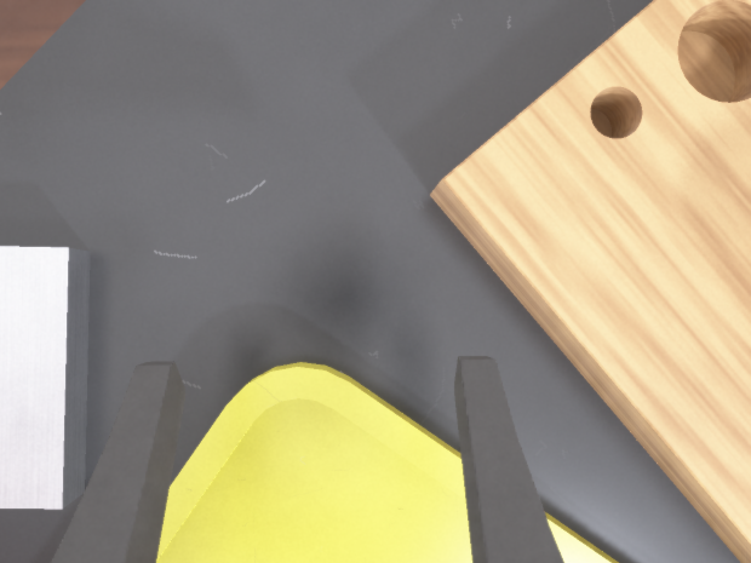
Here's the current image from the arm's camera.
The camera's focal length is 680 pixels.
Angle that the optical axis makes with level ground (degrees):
87
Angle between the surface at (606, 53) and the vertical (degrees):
89
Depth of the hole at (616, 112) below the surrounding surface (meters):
0.02
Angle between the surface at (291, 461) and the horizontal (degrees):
0
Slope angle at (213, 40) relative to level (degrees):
0
